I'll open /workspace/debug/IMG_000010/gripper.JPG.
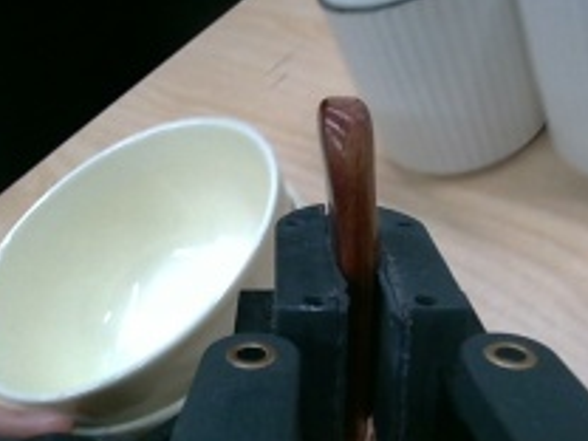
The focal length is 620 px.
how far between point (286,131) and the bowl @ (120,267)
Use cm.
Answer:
Just about 16.0 cm.
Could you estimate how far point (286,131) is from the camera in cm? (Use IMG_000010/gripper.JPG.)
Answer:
Around 38.2 cm.
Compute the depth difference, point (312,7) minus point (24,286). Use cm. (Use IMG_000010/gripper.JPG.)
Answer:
by 26.5 cm
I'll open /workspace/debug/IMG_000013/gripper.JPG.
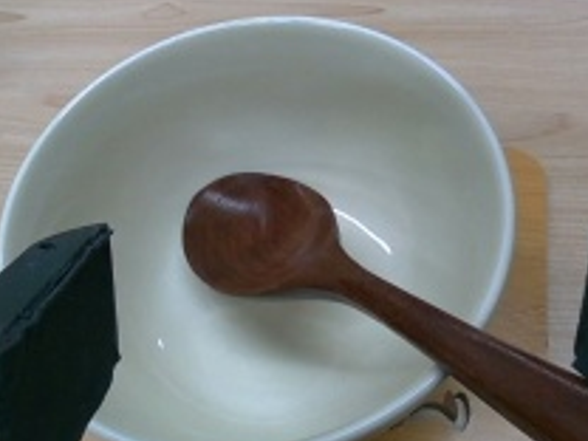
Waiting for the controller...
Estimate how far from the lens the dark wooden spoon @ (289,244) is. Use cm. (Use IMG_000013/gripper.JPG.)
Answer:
Around 16.2 cm.
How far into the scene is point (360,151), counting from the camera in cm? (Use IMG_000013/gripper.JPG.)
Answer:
That's 18.7 cm.
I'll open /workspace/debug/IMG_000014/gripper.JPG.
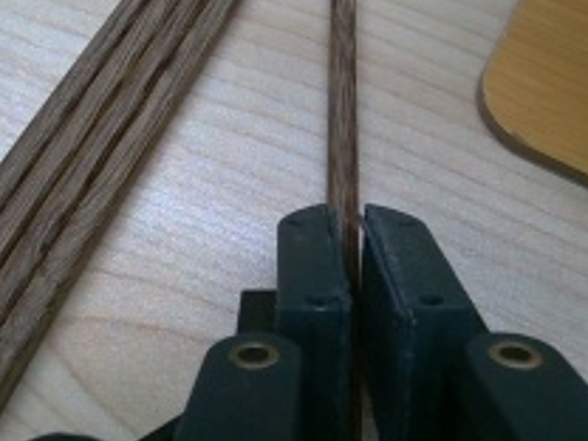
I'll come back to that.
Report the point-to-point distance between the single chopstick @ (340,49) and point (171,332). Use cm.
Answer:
approx 6.7 cm
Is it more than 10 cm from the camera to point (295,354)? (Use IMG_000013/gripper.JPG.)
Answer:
yep
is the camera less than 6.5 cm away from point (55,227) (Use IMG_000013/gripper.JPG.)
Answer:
nope
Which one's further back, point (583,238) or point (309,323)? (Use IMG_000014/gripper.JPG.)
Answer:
Point (583,238), by depth.
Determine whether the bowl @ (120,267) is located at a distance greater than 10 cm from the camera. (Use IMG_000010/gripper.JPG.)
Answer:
yep
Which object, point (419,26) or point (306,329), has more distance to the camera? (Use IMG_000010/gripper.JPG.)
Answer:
It's point (419,26).
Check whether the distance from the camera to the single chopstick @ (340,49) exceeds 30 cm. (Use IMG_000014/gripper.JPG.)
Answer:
nope
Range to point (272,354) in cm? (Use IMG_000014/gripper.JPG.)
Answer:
Around 7.0 cm.
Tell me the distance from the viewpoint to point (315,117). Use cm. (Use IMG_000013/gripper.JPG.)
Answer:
That's 18.7 cm.
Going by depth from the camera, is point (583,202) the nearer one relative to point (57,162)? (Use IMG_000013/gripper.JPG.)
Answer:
nope
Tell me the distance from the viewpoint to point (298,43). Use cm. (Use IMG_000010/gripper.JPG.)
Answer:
Roughly 46.2 cm.
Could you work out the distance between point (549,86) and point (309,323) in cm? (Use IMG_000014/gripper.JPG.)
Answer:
About 8.1 cm apart.
